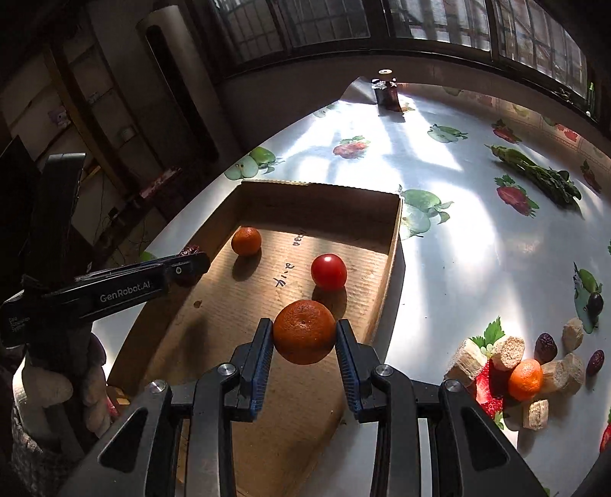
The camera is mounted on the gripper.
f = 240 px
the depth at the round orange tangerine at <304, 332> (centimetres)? Approximately 10.6 centimetres.
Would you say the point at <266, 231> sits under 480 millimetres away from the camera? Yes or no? Yes.
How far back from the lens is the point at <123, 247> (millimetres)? Approximately 1260 millimetres.
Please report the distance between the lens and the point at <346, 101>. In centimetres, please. Approximately 47.1 centimetres.
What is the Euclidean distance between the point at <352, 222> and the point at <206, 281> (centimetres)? Approximately 17.0 centimetres.
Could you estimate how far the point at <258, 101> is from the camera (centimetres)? Approximately 139.9 centimetres.
